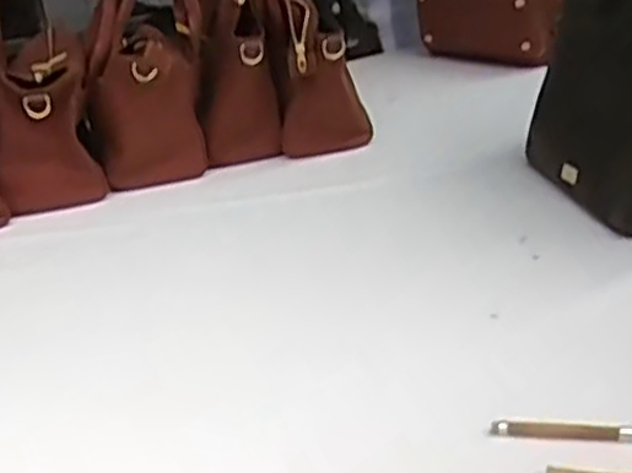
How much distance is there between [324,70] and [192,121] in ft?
0.564

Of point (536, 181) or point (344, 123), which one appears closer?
point (536, 181)

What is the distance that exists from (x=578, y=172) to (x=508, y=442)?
42.0cm

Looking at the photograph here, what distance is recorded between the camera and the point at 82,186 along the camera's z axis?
1.021 m

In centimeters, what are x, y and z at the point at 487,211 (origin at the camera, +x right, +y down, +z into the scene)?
(18.6, -2.7, 92.9)

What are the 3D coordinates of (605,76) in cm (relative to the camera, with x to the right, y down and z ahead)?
(28.8, -15.9, 85.2)

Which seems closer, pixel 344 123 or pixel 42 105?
pixel 42 105

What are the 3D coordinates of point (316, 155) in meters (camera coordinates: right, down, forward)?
(0.000, -0.106, 1.109)

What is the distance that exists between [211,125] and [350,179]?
0.189m

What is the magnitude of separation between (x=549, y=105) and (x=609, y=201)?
136 mm

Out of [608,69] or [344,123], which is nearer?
[608,69]

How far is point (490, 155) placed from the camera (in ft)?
3.304

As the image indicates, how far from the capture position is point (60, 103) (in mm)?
969

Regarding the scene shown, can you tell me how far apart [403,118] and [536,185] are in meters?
0.318

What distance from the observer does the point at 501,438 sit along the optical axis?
22.07 inches

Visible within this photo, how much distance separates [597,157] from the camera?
2.896 feet

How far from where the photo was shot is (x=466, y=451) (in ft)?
1.866

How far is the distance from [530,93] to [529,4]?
284mm

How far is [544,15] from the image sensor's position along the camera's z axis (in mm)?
1322

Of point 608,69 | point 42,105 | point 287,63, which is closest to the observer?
point 608,69

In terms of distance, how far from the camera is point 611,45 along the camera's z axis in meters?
0.849

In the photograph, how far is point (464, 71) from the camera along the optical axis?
1367 millimetres

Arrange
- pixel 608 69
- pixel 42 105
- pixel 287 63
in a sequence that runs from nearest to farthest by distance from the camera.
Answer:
pixel 608 69, pixel 42 105, pixel 287 63
